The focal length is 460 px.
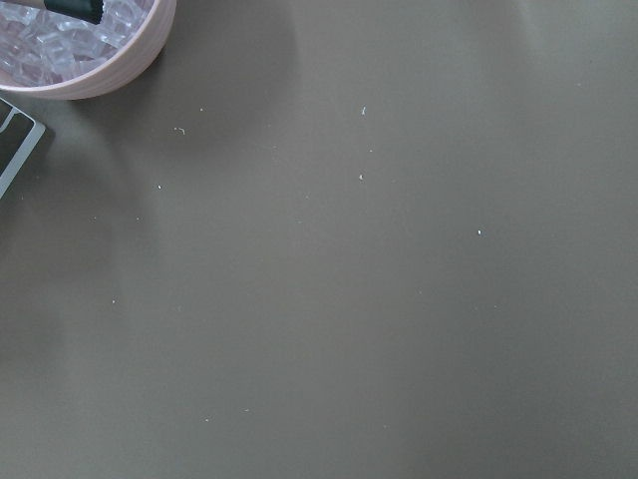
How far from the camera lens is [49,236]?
42.0 cm

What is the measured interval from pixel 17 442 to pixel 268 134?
0.356 metres

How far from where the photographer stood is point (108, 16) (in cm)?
37.1

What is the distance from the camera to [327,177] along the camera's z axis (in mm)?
412

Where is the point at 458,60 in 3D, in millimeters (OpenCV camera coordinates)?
(123, -162, 412)

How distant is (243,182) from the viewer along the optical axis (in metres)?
0.415

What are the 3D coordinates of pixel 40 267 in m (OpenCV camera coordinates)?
(-0.252, 0.023, 0.419)

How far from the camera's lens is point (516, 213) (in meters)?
0.404

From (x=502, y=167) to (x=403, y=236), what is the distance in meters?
0.106

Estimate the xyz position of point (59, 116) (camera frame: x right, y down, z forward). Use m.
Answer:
(-0.239, -0.116, 0.425)

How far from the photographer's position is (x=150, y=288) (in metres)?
0.414

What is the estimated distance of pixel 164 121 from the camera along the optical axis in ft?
1.378

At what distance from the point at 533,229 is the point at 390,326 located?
5.94 inches

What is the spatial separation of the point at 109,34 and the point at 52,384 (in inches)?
12.02

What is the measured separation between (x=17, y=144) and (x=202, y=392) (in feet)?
0.905

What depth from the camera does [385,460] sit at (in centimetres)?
39.9

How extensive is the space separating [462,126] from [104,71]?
292 mm

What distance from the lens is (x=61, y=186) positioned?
0.421 meters
